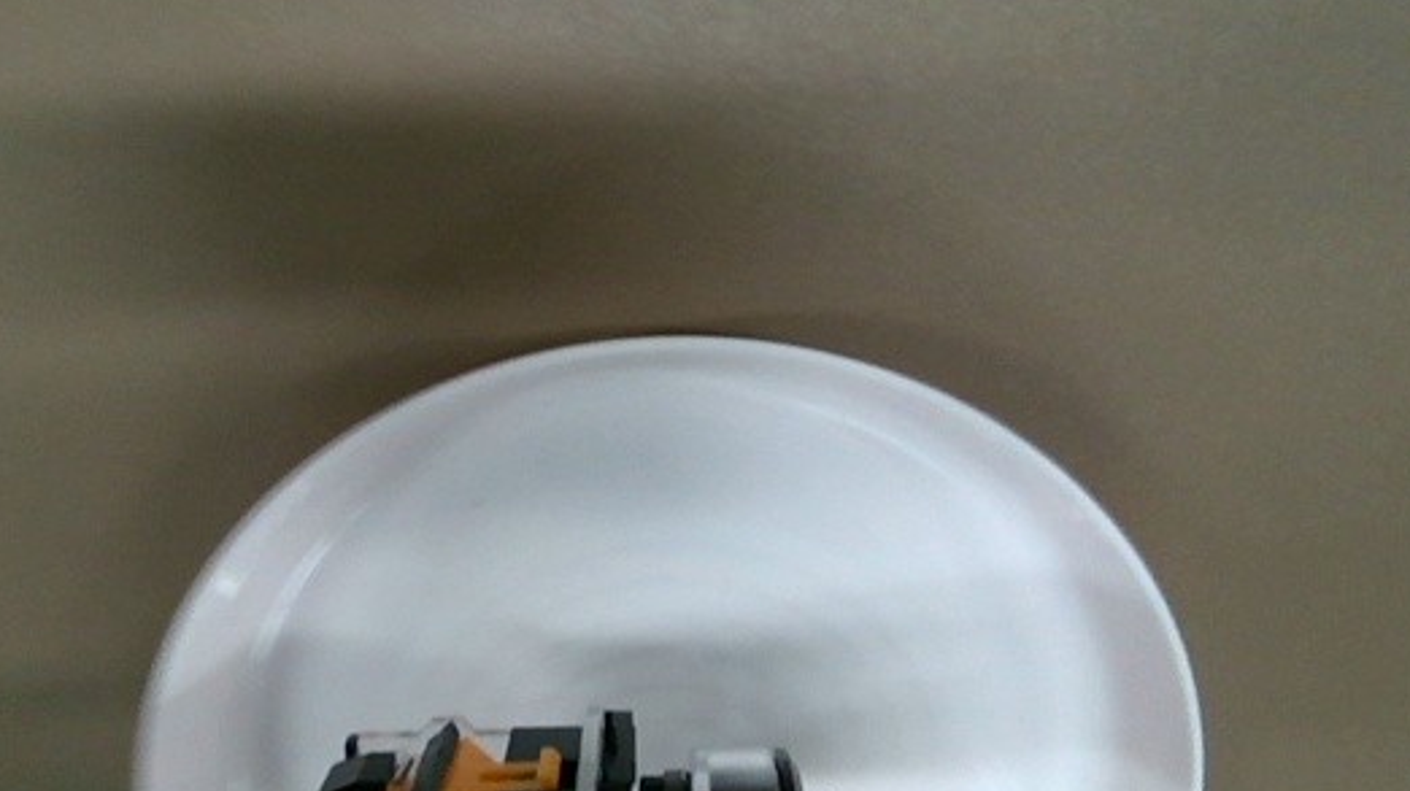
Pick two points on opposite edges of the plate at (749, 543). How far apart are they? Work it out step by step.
Real span ≈ 16.9 cm
Edges: (184, 605), (1193, 689)
Span in pixels = √((1193 − 184)² + (689 − 605)²) = 1012 px
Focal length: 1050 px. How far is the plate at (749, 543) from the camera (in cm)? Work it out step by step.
Distance = focal length × real span ÷ span in pixels = 1050 × 16.9 ÷ 1012 = 17.5 cm
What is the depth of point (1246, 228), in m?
0.166
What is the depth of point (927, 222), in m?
0.165
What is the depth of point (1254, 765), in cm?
20.1
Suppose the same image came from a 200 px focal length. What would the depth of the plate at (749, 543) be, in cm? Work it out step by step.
Distance = focal length × real span ÷ span in pixels = 200 × 16.9 ÷ 1012 = 3.3 cm
